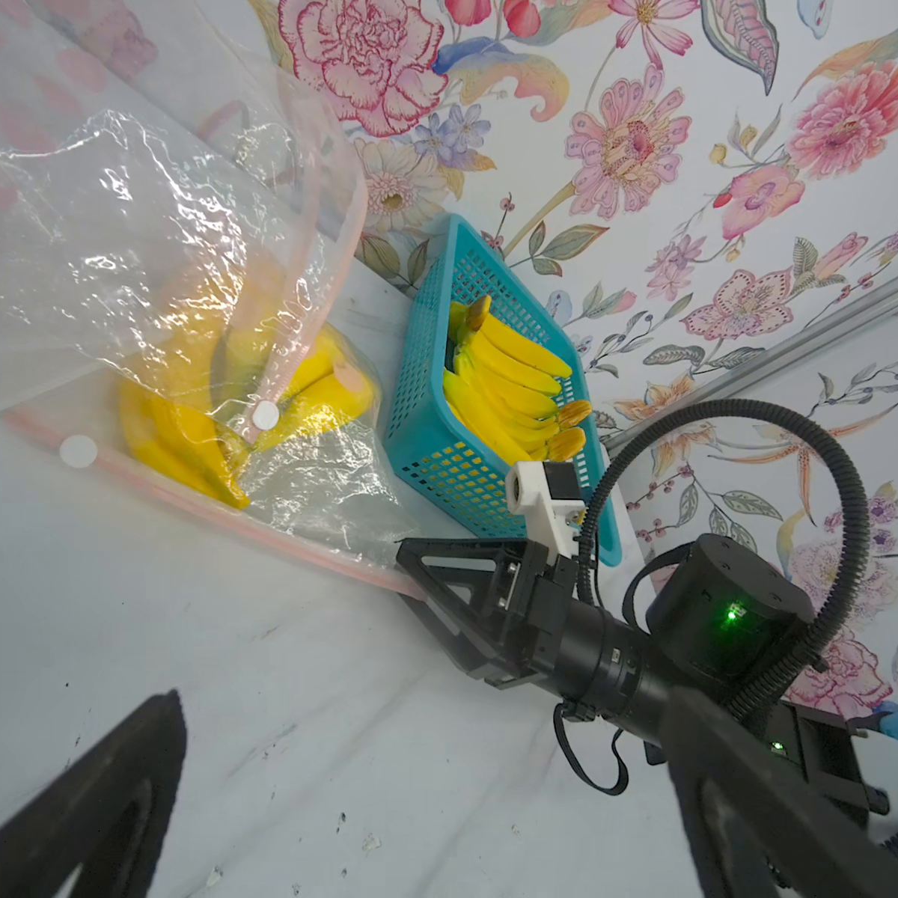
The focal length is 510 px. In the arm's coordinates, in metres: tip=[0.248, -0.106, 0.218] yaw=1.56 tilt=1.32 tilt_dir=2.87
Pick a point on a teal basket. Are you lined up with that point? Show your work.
Teal basket: at (445, 462)
Spot straight below the gripper: (68, 833)
Offset right in the image ≈ 0.164 m
Offset up in the image ≈ 0.241 m
Image right, in the arm's axes = (cos(yaw), sin(yaw)) = (cos(1.56), sin(1.56)) = (0.011, 1.000)
Image up, in the arm's axes = (-sin(yaw), cos(yaw)) = (-1.000, 0.011)
Move = offset right * image right + offset up * image up = 0.164 * (0.011, 1.000) + 0.241 * (-1.000, 0.011) = (-0.239, 0.167) m
Goal = tip + move = (0.248, -0.106) + (-0.239, 0.167) = (0.009, 0.061) m
Distance to move = sqrt((-0.239)^2 + 0.167^2) = 0.292 m
Lined up (within 0.02 m)? 0.292 >= 0.02, so no
